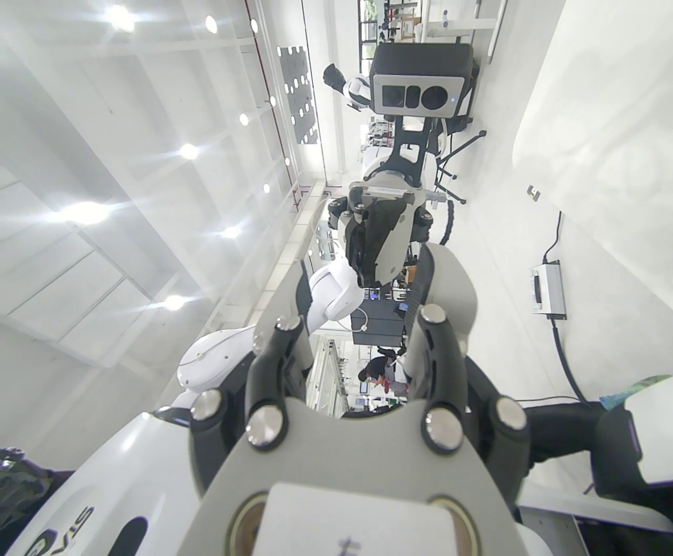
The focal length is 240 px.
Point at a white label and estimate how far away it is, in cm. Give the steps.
Pixel: (305, 520)
Edges: (262, 519), (451, 519)
Size in the image = 451 - 262 = 189 px
Real size ≈ 3.6 cm
Depth = focal length × real size / size in the image = 240 × 3.6 / 189 = 4.6 cm
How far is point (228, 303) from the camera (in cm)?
480.1
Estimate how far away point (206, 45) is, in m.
3.929
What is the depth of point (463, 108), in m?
2.375
